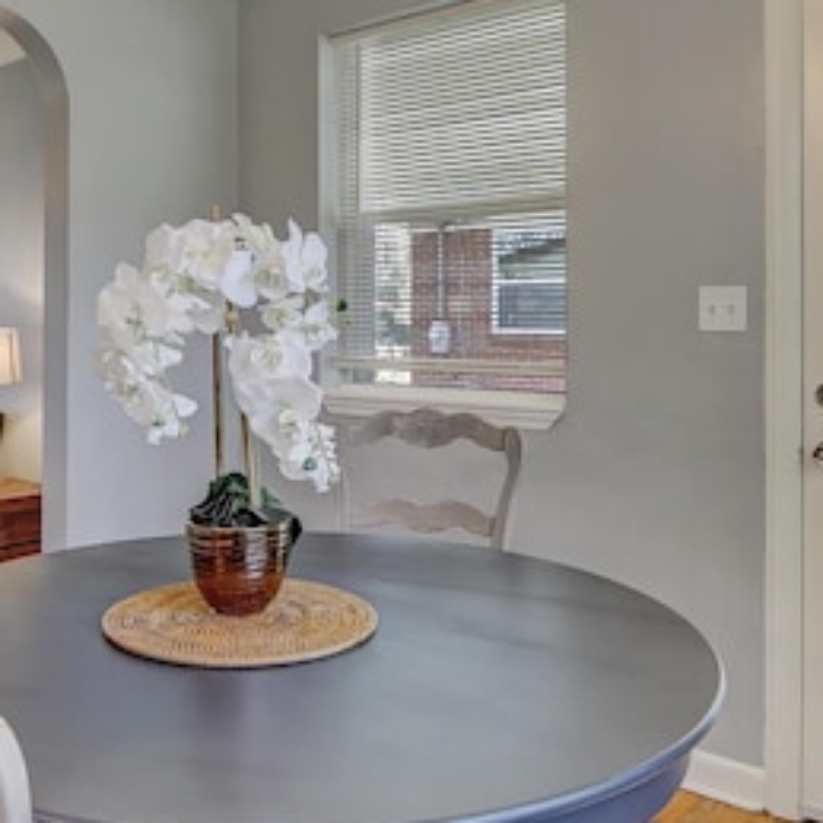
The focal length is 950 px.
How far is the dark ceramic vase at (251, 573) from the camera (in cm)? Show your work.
Edges: (187, 531), (301, 531)
Physical span ~ 15.2 cm
Span in the image = 301 - 187 = 114 px
Distance = focal length * physical span / span in the image = 950 * 15.2 / 114 = 126.7 cm
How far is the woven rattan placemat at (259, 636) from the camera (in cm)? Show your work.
Edges: (101, 630), (378, 621)
Physical span ~ 36.6 cm
Span in the image = sqrt((378 - 101)**2 + (630 - 621)**2) = 277 px
Distance = focal length * physical span / span in the image = 950 * 36.6 / 277 = 125.5 cm
